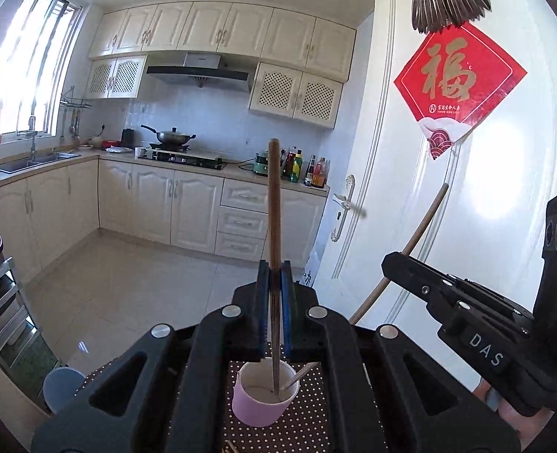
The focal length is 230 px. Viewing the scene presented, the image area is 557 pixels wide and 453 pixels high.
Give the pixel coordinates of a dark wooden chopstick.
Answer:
(274, 204)

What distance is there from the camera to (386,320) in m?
0.49

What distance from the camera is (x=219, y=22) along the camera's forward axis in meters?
1.21

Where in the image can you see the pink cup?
(259,408)

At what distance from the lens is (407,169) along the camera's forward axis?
0.48m

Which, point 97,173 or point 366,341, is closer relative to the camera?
point 366,341

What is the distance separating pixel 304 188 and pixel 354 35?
4.605 ft

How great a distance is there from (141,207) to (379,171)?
169.9 centimetres

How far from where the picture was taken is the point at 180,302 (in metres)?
1.25

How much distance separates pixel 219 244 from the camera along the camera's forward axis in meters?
1.76

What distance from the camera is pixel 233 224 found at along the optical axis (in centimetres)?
170.4

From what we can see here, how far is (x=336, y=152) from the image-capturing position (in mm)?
1614

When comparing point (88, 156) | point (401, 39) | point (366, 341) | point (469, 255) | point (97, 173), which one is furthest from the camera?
point (97, 173)

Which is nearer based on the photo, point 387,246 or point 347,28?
point 387,246

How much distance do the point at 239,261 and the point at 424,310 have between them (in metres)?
1.58

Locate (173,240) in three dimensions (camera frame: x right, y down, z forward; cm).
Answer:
(-85.3, 12.2, 172.3)

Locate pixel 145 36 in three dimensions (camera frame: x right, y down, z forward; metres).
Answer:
(-1.125, -1.576, 1.165)

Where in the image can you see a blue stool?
(62, 386)

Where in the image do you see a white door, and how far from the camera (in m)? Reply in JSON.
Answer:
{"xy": [459, 204], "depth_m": 0.341}

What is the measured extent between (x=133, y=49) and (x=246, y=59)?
3.397ft

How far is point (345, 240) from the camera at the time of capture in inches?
28.70
